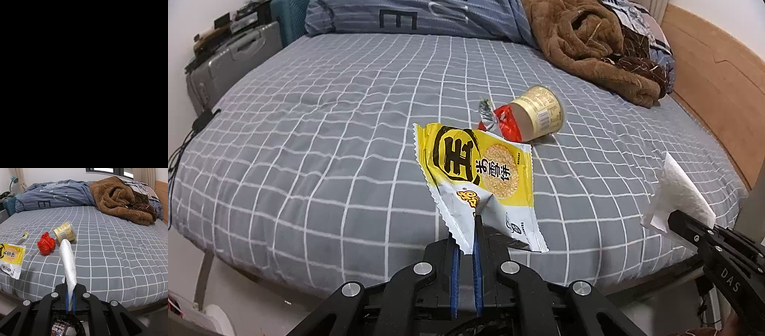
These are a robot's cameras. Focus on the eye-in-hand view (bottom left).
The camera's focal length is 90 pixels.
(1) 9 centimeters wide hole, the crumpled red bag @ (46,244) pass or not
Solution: Yep
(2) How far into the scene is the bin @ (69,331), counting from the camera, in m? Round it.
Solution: The camera is 0.43 meters from the bin @ (69,331).
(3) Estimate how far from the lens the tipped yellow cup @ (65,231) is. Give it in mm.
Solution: Looks like 318 millimeters.
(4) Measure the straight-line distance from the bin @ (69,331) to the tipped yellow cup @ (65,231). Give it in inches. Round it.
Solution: I'd say 24 inches.
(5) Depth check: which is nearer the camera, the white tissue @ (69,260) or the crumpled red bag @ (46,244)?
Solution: The nearer one is the white tissue.
